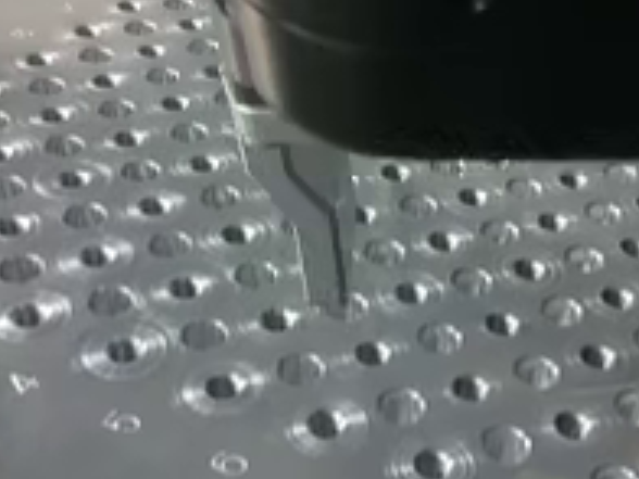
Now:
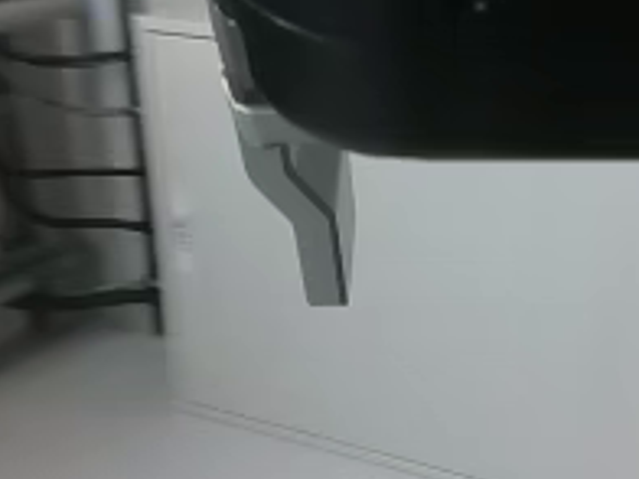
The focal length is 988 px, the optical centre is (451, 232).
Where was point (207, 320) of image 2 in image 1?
out of view
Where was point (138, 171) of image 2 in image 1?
out of view
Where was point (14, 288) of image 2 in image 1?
out of view
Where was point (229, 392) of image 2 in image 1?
out of view
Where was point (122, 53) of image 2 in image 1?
out of view
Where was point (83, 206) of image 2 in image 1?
out of view
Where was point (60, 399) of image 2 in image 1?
out of view
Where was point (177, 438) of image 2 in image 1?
out of view
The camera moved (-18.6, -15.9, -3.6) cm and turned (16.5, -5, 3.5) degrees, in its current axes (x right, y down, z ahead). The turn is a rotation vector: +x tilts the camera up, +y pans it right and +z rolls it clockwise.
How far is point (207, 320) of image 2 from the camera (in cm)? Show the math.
In image 1: out of view, so can't triangulate
Depth ≈ 170.6 cm
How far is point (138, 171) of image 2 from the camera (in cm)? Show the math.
In image 1: out of view, so can't triangulate
Depth ≈ 190.3 cm
